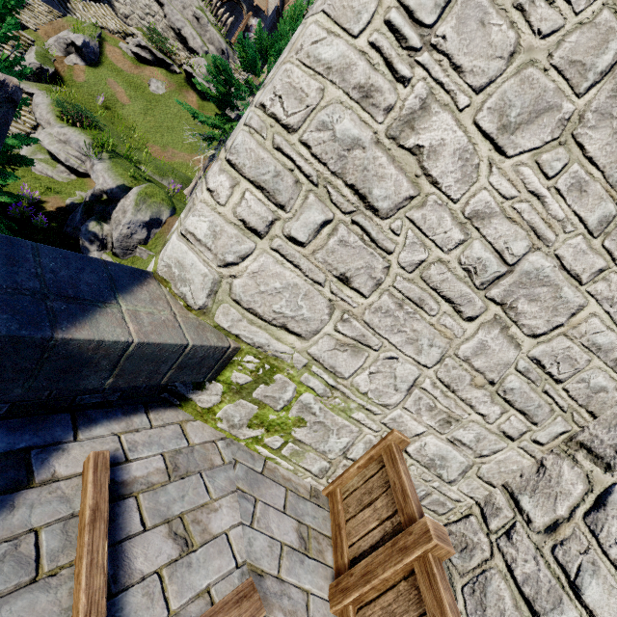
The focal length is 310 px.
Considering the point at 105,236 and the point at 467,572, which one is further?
the point at 105,236

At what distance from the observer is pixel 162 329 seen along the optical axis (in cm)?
240

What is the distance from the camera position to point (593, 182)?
2.45 meters

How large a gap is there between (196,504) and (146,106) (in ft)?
83.8

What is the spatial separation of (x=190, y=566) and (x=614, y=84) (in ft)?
15.2

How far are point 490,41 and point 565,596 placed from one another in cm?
456

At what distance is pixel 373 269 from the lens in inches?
106

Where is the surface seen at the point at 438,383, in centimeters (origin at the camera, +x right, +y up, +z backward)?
(133, -76, -316)

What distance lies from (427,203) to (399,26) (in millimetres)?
1181

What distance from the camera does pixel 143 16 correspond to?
2534 cm

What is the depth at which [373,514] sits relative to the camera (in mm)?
3049

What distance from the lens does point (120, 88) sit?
20.1 metres

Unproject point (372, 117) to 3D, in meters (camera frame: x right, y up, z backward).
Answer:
(0.47, 1.40, -2.26)

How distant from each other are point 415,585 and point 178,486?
6.64 ft

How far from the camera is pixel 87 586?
5.72ft

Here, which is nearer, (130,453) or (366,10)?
(366,10)

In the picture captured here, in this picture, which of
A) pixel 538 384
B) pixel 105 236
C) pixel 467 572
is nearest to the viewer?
pixel 538 384

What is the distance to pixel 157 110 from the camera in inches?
827

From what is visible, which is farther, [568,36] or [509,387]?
[509,387]

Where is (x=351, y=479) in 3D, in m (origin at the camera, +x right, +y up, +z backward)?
(0.50, -1.99, -3.59)

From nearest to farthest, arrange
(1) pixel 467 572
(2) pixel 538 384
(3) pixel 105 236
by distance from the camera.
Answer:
(2) pixel 538 384 → (1) pixel 467 572 → (3) pixel 105 236

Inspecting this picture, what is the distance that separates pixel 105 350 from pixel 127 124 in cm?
2371

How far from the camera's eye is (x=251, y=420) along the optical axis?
10.9 feet
